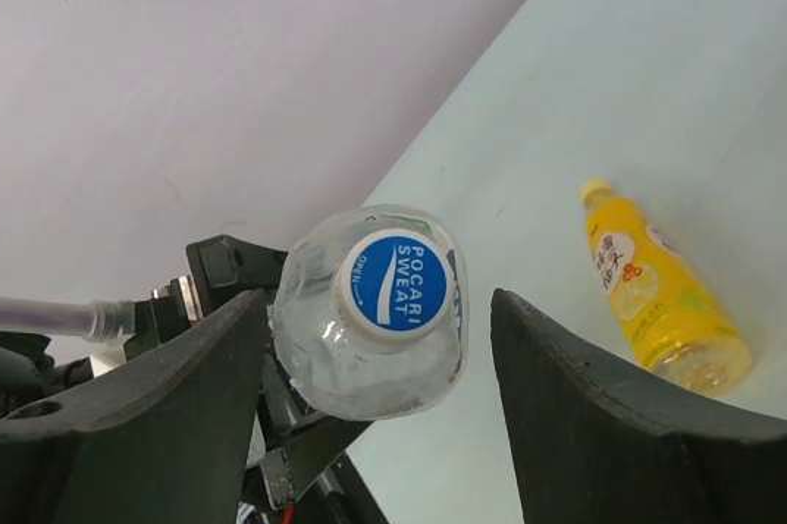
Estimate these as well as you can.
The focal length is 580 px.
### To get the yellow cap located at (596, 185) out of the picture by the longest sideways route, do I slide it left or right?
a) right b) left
b) left

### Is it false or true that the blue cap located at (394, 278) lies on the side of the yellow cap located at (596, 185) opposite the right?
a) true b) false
a) true

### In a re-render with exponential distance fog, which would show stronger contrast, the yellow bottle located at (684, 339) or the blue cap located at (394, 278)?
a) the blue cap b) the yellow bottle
a) the blue cap

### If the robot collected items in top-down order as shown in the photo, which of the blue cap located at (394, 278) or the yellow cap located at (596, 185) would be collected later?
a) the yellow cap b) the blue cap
b) the blue cap

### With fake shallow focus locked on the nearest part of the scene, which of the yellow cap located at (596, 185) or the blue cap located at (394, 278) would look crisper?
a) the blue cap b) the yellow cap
a) the blue cap

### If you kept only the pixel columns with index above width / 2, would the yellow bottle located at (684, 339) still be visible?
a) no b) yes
b) yes

